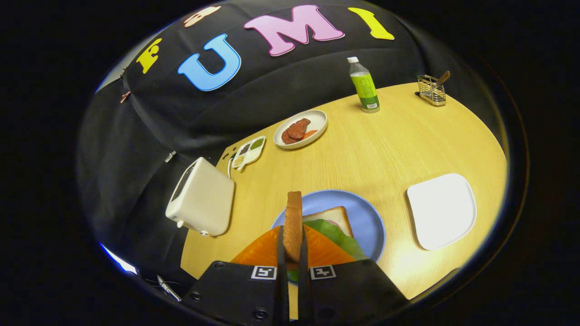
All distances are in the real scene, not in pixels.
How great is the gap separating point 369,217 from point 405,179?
0.113 m

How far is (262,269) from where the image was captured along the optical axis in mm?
64

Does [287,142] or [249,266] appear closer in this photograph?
[249,266]

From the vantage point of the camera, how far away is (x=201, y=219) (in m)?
0.296

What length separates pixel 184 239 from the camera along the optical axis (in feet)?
2.236

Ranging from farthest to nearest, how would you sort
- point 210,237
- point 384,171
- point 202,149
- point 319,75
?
point 202,149 → point 319,75 → point 210,237 → point 384,171

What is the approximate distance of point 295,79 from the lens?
0.519 m

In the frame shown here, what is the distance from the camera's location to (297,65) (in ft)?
1.529

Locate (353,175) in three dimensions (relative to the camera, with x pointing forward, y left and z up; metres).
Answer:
(0.295, -0.124, -0.016)

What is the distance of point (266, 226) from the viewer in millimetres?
306

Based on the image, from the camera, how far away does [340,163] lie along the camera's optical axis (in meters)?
0.332

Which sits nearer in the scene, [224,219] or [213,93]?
[224,219]

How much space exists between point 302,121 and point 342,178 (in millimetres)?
301

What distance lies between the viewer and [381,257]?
16.3cm

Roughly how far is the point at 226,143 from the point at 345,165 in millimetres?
752

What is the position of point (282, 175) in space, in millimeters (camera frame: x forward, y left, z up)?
(398, 32, -20)

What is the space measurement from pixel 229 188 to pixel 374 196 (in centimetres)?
38.7
